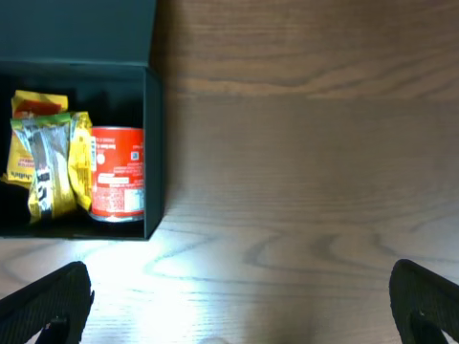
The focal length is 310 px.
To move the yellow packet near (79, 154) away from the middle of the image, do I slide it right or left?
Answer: left
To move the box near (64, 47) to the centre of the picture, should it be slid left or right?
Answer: right
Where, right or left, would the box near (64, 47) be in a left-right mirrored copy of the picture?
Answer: right
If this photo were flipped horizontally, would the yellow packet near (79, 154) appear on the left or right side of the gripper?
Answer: right
